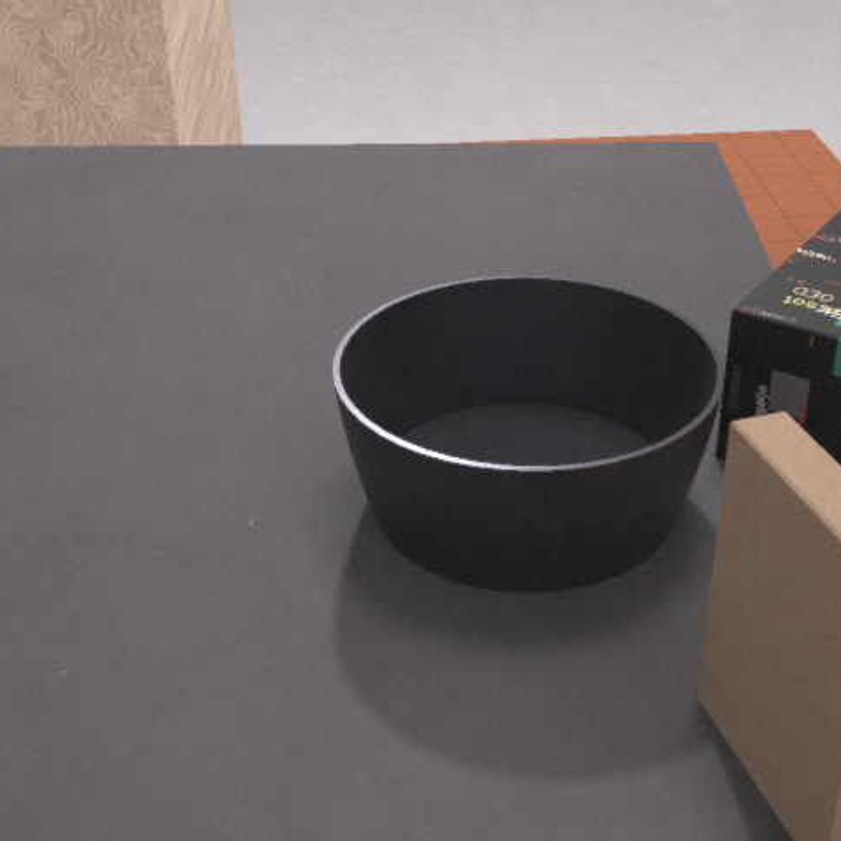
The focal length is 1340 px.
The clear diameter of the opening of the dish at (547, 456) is 4.9 inches.
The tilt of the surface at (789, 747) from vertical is 0 deg.
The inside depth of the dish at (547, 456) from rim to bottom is 1.9 inches.
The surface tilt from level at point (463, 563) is 76 deg.
